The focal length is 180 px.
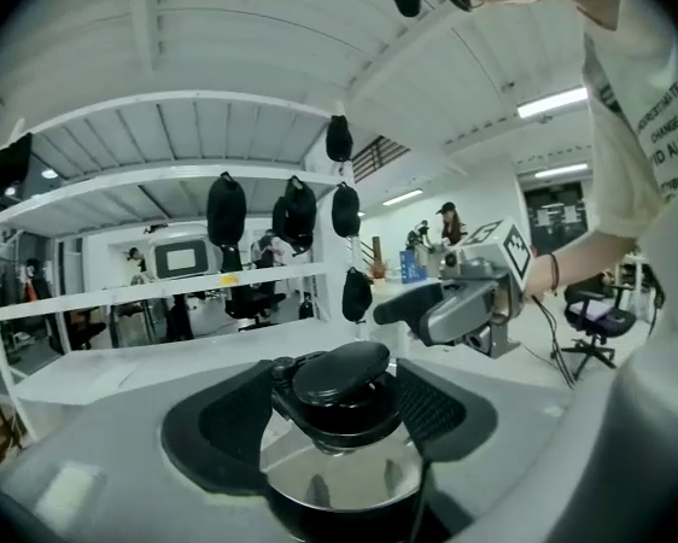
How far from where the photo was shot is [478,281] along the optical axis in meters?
0.16

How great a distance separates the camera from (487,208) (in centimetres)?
316.3

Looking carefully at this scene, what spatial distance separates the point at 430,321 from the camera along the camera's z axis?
0.419 ft

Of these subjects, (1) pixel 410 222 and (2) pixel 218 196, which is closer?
(2) pixel 218 196

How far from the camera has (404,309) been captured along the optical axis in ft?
0.68

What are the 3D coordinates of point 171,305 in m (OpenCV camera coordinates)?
(-1.828, 0.375, 1.566)

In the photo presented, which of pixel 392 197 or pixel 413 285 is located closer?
pixel 413 285

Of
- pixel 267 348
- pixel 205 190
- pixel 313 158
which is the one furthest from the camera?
pixel 313 158

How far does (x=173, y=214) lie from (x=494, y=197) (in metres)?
4.98

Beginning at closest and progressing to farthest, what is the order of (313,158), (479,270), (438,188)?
(479,270) < (313,158) < (438,188)

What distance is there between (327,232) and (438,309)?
1258 millimetres

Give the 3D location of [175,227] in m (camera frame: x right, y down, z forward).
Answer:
(-0.727, -0.197, 0.640)

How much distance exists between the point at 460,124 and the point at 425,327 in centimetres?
347.2

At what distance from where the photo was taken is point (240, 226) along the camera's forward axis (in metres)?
0.61

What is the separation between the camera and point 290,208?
2.156 ft

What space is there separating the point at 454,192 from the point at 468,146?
59.65 inches

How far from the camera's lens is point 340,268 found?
2.788 feet

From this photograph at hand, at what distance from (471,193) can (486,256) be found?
460.8 cm

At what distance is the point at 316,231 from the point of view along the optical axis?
1.36m

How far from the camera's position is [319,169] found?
3.910ft

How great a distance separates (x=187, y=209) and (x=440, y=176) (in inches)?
193.94

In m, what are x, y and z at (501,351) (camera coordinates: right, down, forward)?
(0.188, 0.093, 0.160)
